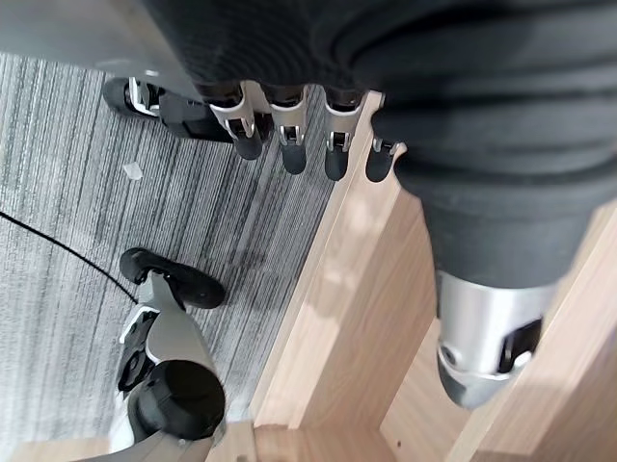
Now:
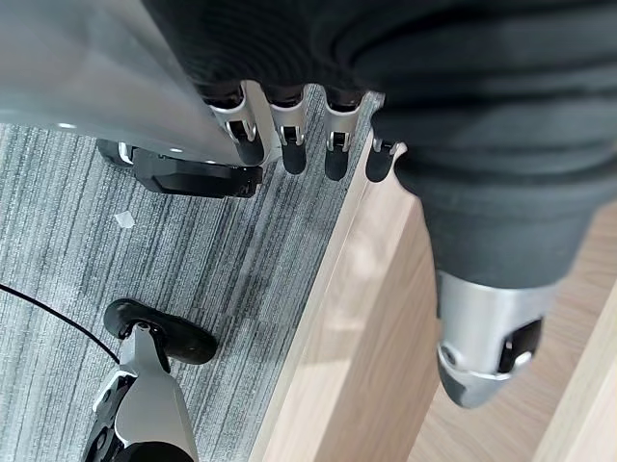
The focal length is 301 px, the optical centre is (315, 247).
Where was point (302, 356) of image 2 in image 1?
[302, 305]
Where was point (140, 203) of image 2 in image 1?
[146, 154]
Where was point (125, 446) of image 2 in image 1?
[157, 363]
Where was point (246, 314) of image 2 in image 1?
[251, 265]
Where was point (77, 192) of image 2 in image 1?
[85, 142]
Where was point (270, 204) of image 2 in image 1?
[273, 158]
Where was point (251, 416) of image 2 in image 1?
[256, 356]
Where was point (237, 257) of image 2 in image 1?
[242, 210]
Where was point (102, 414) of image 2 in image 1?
[131, 342]
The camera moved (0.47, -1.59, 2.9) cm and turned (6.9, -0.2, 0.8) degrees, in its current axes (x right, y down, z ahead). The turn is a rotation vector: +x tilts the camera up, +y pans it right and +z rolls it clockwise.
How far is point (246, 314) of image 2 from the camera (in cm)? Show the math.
Same point in image 1: (251, 265)
Lens distortion: small
With the camera's turn undone = (251, 265) rotated by (-6.9, 0.2, -0.8) degrees = (252, 303)
Disparity in y = 303 - 314 = -11 px
Pixels from centre = 303 - 247 = 56 px
Depth = (focal length × move down - pixels from centre × move ahead) / disparity = (301 × (-1.59) - 56 × 2.9) / (-11) = (-478.59 - 162.4) / (-11) = -640.99 / (-11) = 58.3 cm
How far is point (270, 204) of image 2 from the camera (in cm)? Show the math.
Same point in image 1: (273, 158)
Lens distortion: small
With the camera's turn undone = (273, 158) rotated by (-6.9, 0.2, -0.8) degrees = (274, 197)
Disparity in y = 197 - 204 = -7 px, too small to triangulate
Depth by eye ≈ 55.0 cm
